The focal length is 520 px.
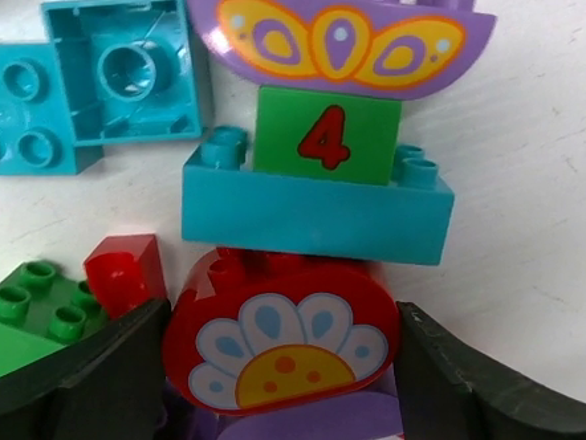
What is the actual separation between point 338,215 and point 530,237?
0.238 feet

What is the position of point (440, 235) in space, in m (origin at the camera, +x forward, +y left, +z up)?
(0.123, -0.035, -0.004)

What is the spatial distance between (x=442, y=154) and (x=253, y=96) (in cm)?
5.6

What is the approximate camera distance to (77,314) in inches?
5.73

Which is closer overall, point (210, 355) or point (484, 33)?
point (484, 33)

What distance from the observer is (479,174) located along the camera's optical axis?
15.2cm

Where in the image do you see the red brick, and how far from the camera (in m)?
(280,358), 0.134 m

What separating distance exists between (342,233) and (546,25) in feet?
0.257

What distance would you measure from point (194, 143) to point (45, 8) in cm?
4.9

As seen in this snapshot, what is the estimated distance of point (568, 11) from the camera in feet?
0.448

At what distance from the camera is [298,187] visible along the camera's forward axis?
0.120 metres

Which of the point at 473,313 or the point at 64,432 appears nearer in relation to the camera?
the point at 64,432

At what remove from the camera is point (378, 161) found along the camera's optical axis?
119 millimetres

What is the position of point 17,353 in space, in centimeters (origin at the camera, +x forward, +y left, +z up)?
(13.8, 7.4, -3.6)

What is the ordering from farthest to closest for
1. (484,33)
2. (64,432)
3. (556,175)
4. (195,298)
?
(556,175), (195,298), (484,33), (64,432)

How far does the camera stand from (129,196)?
0.155 metres

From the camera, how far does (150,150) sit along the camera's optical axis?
151mm

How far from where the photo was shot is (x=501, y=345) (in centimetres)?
17.2
